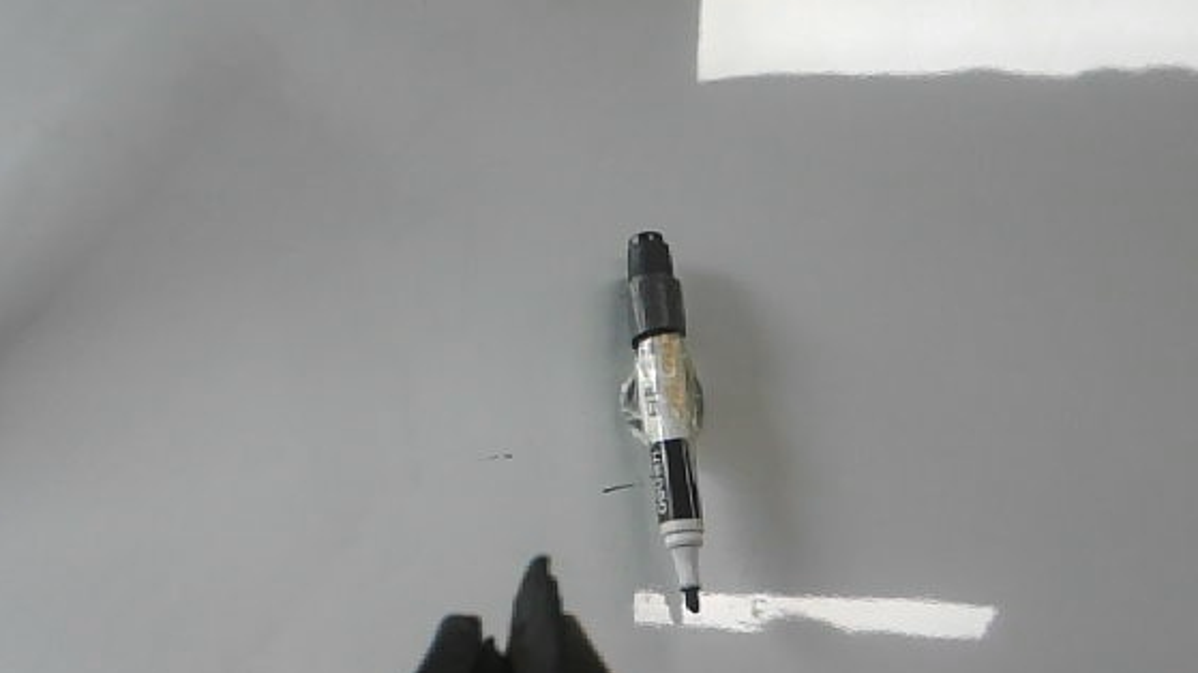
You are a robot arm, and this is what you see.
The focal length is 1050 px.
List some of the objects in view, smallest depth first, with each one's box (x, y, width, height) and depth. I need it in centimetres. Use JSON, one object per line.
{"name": "black and white marker", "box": [628, 231, 75, 382], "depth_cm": 36.6}
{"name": "white tape strip", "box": [634, 592, 365, 49], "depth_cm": 37.3}

